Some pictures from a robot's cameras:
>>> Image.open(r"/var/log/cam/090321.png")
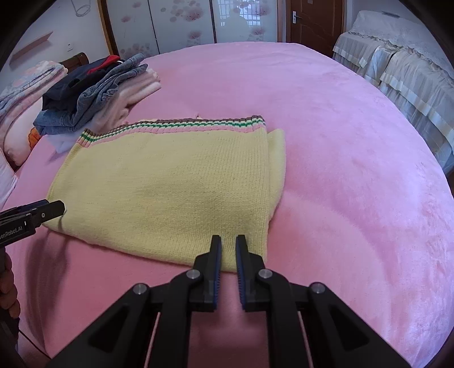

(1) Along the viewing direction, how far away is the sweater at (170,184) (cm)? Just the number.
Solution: 14.8
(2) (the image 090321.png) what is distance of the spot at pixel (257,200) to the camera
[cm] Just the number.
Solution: 13.7
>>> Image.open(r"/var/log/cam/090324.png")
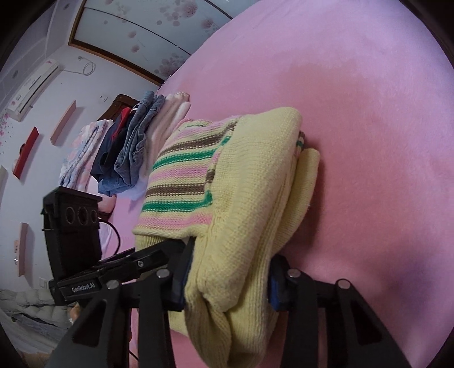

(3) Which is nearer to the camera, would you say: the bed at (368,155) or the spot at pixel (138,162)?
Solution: bed at (368,155)
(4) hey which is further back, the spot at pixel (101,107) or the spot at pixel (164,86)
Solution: spot at pixel (101,107)
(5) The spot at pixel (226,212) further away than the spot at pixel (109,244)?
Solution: No
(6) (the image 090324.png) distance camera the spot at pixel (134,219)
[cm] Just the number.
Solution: 42.9
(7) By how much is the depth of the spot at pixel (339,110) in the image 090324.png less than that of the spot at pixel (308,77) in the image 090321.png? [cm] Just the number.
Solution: 23.3
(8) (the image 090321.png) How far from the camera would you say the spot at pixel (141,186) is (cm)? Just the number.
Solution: 15.0
